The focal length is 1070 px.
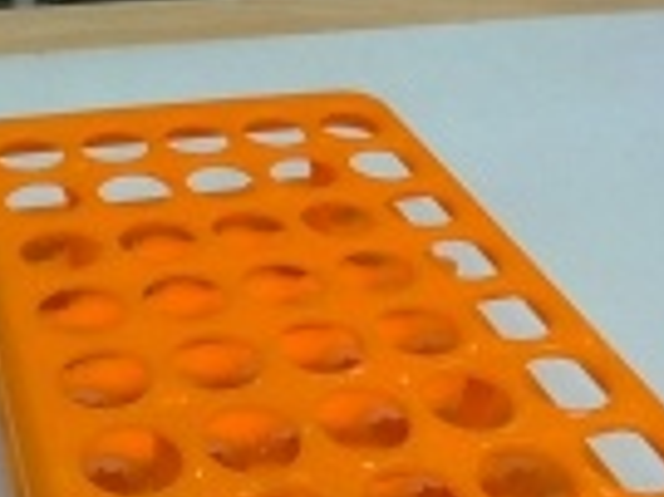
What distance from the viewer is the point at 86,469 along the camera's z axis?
0.19m

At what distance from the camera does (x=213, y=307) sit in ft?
0.76

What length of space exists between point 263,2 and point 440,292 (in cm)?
34.6

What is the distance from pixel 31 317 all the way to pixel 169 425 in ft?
0.14

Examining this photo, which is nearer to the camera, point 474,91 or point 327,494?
point 327,494

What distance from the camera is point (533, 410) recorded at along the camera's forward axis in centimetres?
21.4

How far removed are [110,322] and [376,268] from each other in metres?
0.07

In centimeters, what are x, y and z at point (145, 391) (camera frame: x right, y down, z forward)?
(-3.7, 2.8, 20.6)

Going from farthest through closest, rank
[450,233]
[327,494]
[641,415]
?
[450,233] > [641,415] > [327,494]

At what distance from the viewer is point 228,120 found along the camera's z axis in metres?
0.30

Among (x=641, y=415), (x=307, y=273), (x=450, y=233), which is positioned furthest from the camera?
(x=450, y=233)

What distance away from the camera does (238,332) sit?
222mm

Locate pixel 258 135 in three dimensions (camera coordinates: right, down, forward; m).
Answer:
(-0.023, -0.033, 0.317)

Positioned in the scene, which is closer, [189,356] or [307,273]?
[189,356]

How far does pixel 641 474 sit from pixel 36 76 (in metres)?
0.29

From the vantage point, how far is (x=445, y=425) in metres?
0.21

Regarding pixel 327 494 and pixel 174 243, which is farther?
pixel 174 243

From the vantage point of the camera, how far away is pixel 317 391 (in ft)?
0.69

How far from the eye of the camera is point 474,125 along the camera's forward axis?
1.382ft

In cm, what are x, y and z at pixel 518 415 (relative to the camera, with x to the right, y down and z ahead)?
(3.6, 3.3, 21.1)

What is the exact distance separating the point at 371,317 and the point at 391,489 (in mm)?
47

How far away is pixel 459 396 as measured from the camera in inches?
8.73
